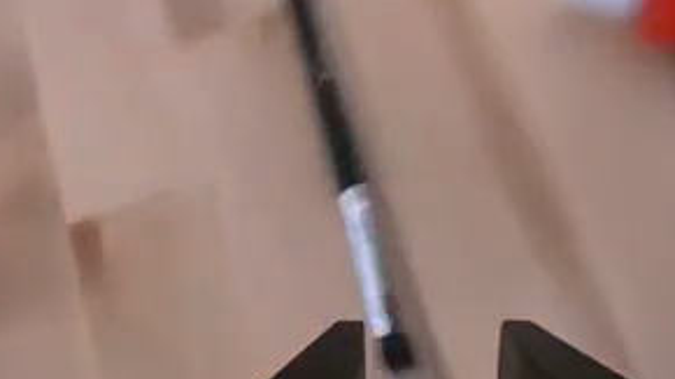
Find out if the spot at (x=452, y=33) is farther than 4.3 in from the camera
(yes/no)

yes

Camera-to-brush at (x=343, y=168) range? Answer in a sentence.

The depth is 8.2 in.

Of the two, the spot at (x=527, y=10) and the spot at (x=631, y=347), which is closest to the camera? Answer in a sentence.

The spot at (x=631, y=347) is nearer.

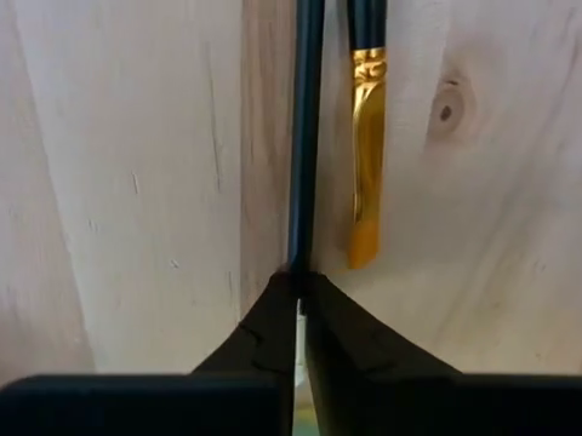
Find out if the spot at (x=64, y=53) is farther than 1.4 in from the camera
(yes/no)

yes

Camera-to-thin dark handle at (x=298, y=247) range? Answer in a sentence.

The depth is 3.5 in.

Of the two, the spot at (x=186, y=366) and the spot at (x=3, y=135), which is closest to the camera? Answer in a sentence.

The spot at (x=3, y=135) is nearer.

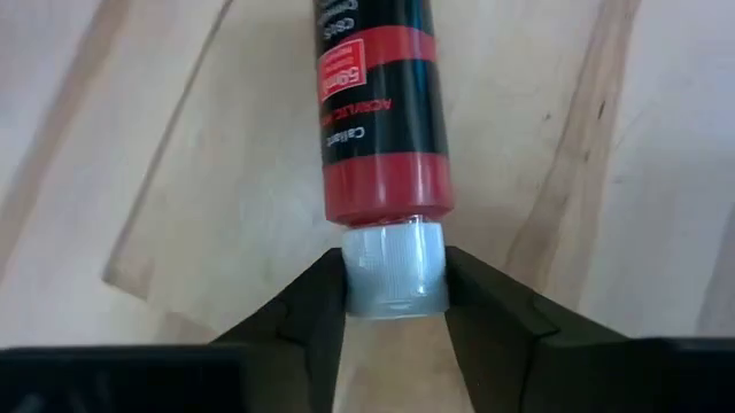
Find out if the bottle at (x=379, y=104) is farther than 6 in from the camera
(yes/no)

no

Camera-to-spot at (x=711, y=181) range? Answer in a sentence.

The depth is 4.6 in.

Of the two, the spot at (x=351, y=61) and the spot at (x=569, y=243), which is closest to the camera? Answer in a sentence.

The spot at (x=351, y=61) is nearer.

